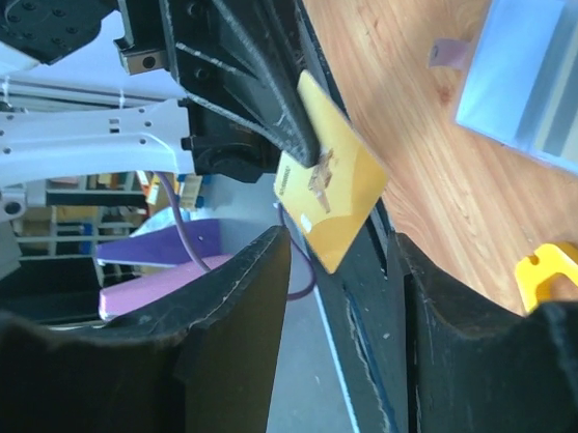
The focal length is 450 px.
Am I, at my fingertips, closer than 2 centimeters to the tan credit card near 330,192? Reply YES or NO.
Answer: NO
